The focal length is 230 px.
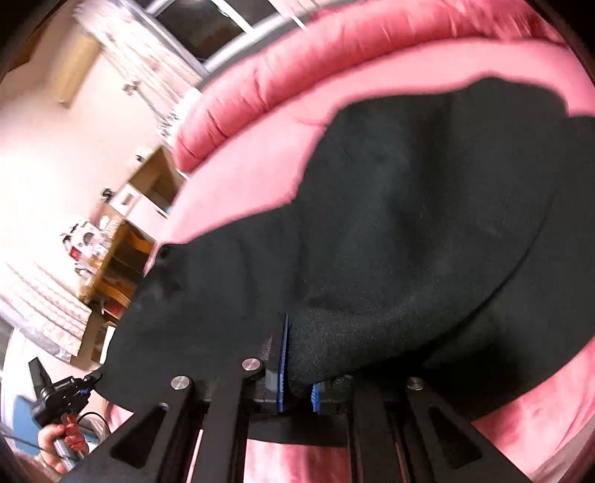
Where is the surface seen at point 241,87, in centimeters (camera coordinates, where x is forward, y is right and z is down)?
(53.0, -16.3, -51.2)

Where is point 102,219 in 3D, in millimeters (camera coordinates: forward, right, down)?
(1106, -1290, -261)

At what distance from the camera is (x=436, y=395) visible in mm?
55

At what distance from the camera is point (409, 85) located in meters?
0.26

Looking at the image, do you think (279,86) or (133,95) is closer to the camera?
(279,86)

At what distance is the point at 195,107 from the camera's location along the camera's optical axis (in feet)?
2.03

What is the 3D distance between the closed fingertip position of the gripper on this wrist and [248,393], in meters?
0.07

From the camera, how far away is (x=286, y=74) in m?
0.48

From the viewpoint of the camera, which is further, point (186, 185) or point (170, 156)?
point (170, 156)

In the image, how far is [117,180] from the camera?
1701 mm

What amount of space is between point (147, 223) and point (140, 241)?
172mm

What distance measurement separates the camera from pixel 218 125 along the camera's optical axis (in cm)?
61.2

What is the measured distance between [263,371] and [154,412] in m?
0.04

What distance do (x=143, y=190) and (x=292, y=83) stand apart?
175.4 centimetres

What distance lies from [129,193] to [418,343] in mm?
1882

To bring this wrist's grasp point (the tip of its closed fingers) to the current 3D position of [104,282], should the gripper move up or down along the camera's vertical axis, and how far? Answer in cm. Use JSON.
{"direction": "down", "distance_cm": 10.2}

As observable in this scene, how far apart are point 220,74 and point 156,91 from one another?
0.63 metres

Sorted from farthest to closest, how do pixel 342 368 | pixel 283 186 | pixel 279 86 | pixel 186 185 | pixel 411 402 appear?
1. pixel 186 185
2. pixel 279 86
3. pixel 283 186
4. pixel 342 368
5. pixel 411 402

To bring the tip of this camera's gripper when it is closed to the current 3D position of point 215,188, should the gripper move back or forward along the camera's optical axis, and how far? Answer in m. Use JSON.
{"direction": "forward", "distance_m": 0.342}

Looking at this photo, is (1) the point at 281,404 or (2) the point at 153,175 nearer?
(1) the point at 281,404

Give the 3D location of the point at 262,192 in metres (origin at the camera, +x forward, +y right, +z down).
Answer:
(0.318, -0.048, -0.096)

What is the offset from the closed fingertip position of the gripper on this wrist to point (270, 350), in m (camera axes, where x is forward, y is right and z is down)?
(-0.042, -0.011, 0.001)

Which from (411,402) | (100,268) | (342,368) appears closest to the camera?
(411,402)

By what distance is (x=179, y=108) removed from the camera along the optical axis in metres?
1.44

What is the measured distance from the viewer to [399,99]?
0.14m

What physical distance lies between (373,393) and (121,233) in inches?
63.48

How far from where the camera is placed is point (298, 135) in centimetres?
36.1
